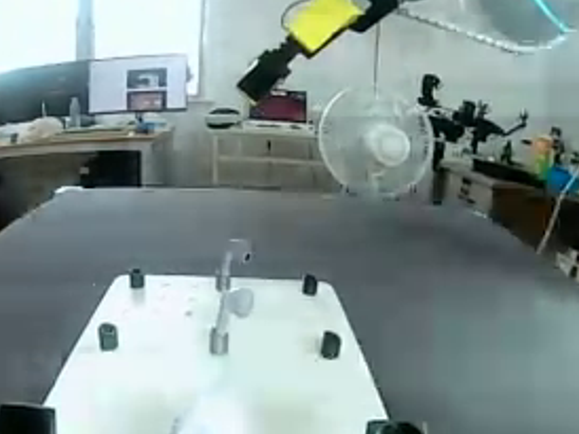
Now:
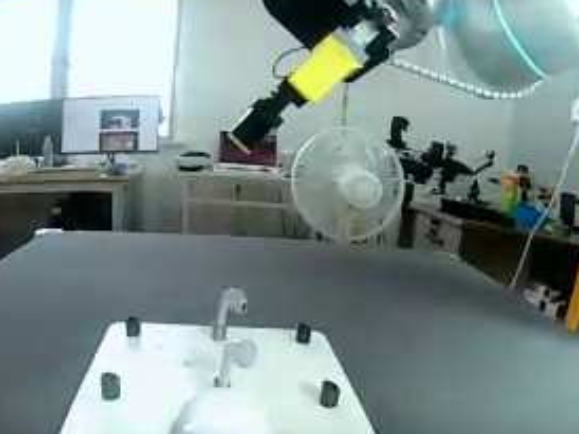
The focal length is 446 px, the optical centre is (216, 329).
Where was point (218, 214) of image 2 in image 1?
[249, 171]
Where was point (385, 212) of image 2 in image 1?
[415, 170]
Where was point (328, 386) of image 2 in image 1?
[330, 337]
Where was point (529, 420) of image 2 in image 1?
[540, 384]
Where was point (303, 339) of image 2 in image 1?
[309, 291]
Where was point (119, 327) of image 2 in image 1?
[123, 279]
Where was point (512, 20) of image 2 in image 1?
out of view
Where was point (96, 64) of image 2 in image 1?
[120, 25]
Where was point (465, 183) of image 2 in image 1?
[498, 143]
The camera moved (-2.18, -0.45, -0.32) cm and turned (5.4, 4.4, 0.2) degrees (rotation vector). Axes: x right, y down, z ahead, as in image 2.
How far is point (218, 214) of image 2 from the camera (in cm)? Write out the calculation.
Match in image 1: (249, 171)
Lens distortion: too large to triangulate
Depth by eye ≈ 225.3 cm
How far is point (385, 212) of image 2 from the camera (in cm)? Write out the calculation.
Match in image 1: (415, 170)
Lens distortion: too large to triangulate
Depth by eye ≈ 113.8 cm
